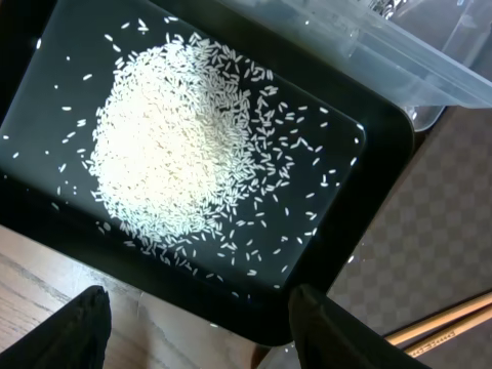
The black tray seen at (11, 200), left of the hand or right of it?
Looks like left.
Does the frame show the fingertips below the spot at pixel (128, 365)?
No.
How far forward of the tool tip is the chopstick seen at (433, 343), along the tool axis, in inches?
The chopstick seen at (433, 343): 5.1 inches.
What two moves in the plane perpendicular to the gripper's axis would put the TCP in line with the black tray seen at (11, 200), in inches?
It's 5.4 inches left and 1.8 inches down.
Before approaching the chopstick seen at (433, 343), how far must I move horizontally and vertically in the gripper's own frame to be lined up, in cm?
It's 20.8 centimeters right and 18.1 centimeters down in the gripper's frame.
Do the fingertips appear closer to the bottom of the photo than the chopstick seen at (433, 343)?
No.
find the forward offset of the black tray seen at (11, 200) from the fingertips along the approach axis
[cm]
Still 14.4 centimeters.
